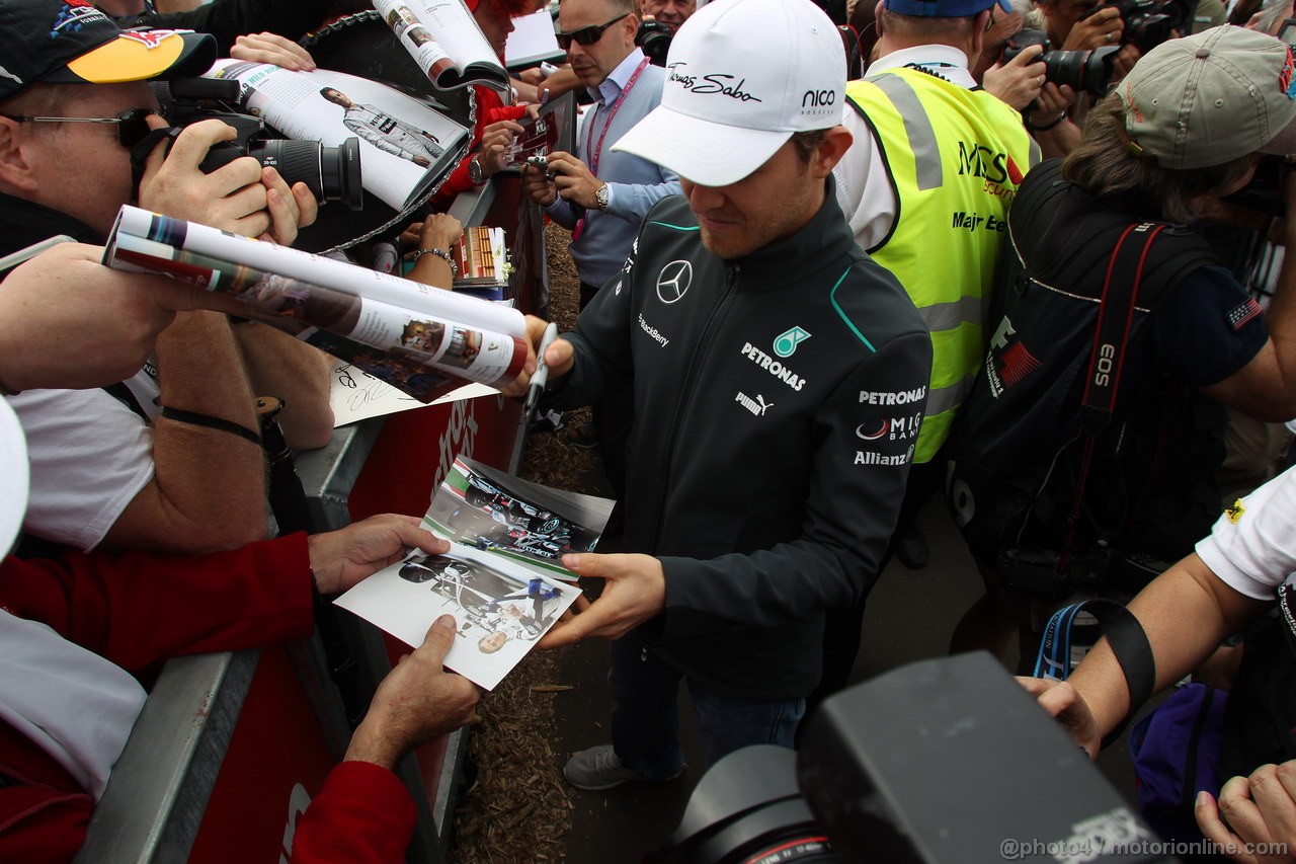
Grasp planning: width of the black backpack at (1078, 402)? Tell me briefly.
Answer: The black backpack at (1078, 402) has a width of 26.2 centimeters.
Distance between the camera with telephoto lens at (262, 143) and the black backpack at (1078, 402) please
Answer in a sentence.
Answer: The 3D distance between the camera with telephoto lens at (262, 143) and the black backpack at (1078, 402) comes to 80.1 centimeters.
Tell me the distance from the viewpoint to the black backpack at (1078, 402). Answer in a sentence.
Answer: In this image, the depth of the black backpack at (1078, 402) is roughly 95.3 centimeters.
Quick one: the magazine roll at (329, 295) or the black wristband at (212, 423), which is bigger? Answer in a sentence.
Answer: In actual size, the bigger of the black wristband at (212, 423) and the magazine roll at (329, 295) is the magazine roll.
